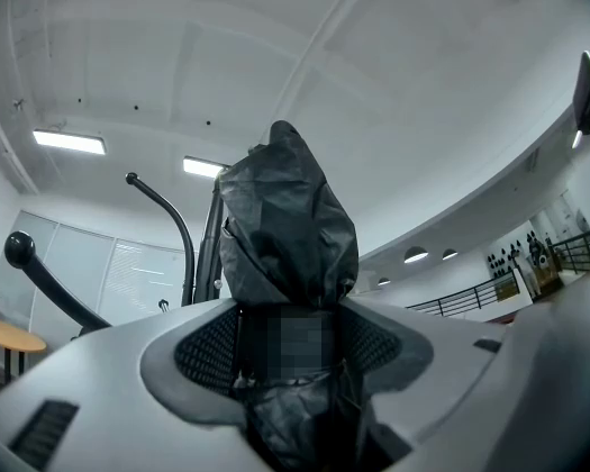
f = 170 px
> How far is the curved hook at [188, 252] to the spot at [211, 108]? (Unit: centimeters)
250.2 centimeters
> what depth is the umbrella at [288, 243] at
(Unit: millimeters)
93 millimeters
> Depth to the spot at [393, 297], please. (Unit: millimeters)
5178 millimeters
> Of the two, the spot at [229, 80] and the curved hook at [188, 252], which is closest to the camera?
The curved hook at [188, 252]
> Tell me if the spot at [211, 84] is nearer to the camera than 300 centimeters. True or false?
True
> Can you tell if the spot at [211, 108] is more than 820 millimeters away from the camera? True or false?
True
